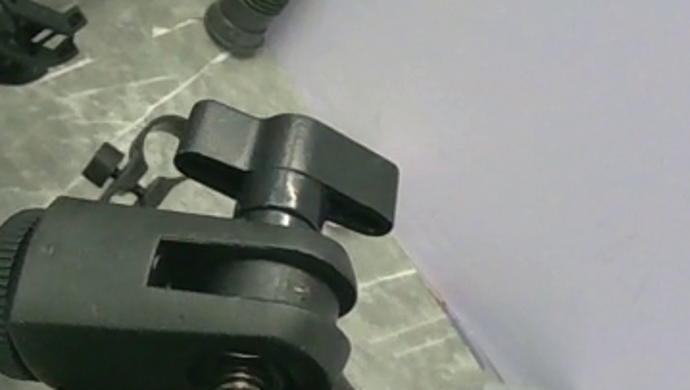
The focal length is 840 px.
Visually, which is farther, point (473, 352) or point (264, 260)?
point (473, 352)

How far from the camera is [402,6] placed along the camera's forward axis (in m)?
0.64

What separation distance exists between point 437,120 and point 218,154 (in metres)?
0.54

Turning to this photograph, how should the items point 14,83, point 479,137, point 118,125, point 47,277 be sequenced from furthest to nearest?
point 479,137 > point 118,125 > point 14,83 > point 47,277

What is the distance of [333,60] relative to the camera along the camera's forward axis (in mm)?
696

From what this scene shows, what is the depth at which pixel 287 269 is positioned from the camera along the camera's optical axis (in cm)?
11.1

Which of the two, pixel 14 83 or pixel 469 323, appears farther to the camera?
pixel 469 323

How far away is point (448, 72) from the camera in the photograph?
64.3cm

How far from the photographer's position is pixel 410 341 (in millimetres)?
686

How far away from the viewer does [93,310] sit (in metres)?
0.10

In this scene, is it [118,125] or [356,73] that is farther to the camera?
[356,73]

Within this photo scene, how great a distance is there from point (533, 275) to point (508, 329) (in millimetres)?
62

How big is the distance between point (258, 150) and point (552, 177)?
52.4 centimetres

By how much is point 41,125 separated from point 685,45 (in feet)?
1.37

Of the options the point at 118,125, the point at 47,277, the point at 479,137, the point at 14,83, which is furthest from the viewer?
the point at 479,137

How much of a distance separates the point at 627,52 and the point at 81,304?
0.52 meters

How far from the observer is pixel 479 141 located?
65.3cm

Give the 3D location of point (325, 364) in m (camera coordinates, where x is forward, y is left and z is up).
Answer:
(0.106, 0.003, -0.022)

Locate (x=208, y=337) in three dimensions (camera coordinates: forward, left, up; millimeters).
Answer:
(103, 17, -18)

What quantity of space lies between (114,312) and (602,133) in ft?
1.76

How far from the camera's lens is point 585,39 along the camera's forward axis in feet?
1.89

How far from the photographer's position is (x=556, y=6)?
0.58 meters

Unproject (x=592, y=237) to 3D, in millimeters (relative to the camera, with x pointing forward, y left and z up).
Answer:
(632, -180, -32)
